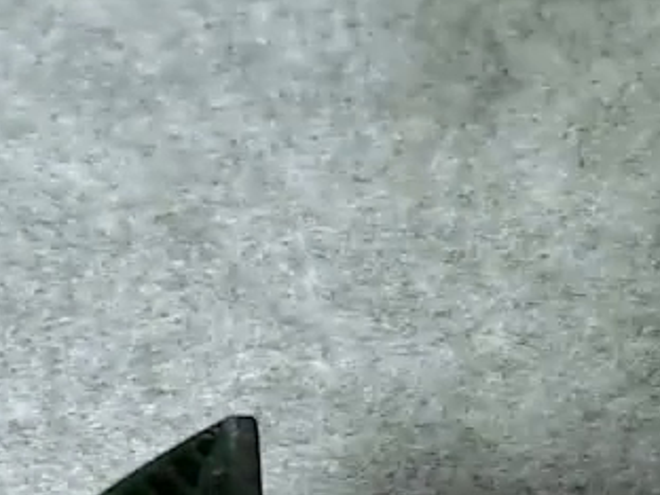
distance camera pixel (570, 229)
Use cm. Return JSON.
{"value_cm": 17.8}

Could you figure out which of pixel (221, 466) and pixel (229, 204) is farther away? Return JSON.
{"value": "pixel (229, 204)"}

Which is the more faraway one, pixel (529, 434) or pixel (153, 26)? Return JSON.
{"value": "pixel (529, 434)"}

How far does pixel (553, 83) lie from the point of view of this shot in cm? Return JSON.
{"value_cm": 16.6}

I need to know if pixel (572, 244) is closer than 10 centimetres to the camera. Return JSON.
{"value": false}

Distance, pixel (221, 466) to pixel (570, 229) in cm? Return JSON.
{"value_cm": 8.7}

